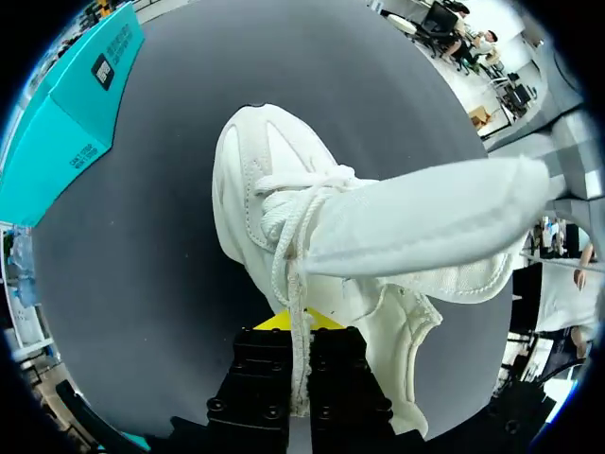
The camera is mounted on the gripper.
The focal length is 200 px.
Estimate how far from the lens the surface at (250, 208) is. The camera is 12.2 centimeters from the surface at (250, 208).
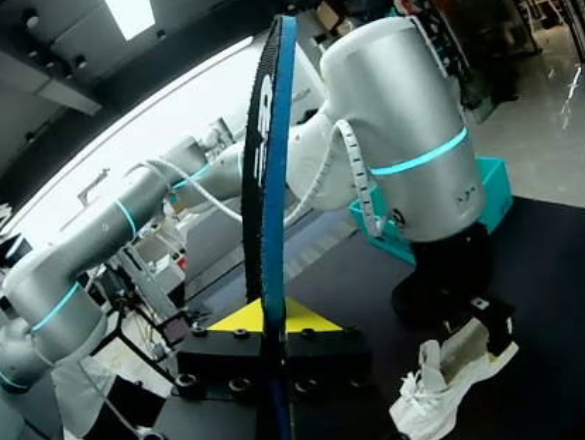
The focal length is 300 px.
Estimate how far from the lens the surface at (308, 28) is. The camera is 447.8 centimeters from the surface at (308, 28).
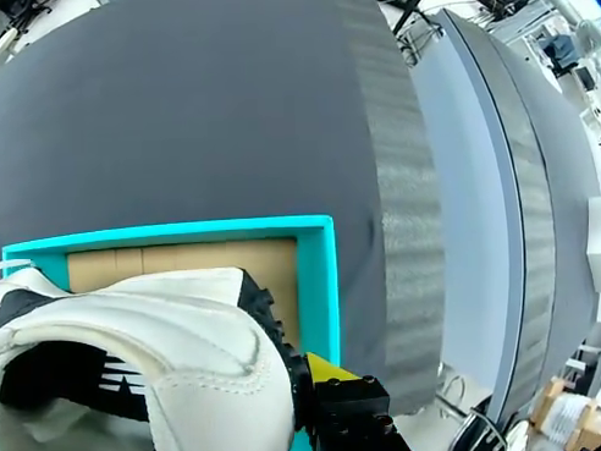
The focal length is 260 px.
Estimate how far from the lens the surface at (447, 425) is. The camera is 107.5 centimeters from the surface at (447, 425).
